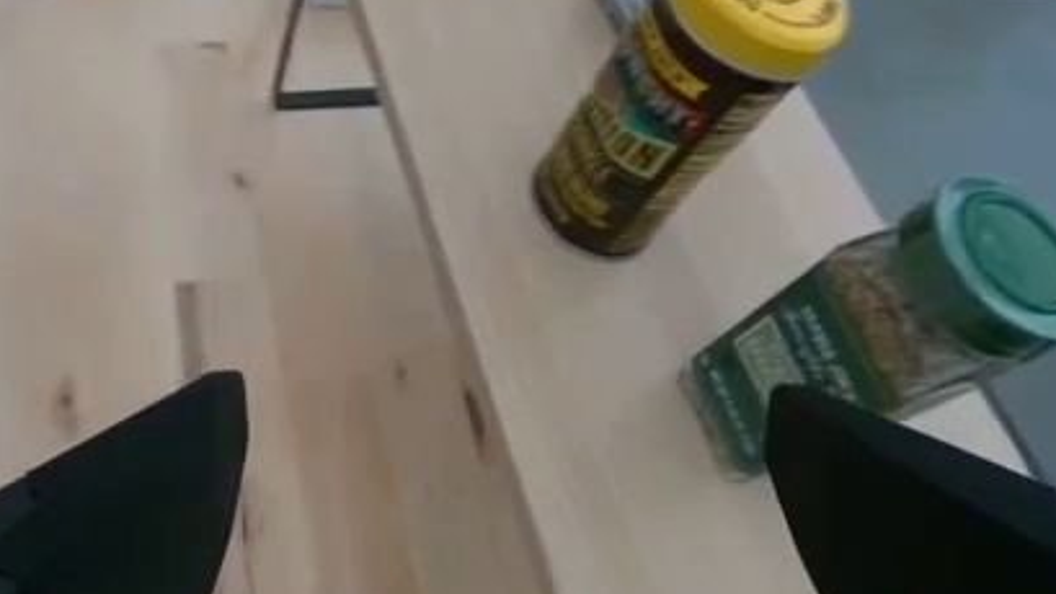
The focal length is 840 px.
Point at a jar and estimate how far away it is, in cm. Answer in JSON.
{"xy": [941, 300], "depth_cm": 19.1}
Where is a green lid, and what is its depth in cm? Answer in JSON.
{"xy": [1000, 269], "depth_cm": 18.6}
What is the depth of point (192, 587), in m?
0.089
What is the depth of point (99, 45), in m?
0.465
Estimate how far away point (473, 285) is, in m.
0.275
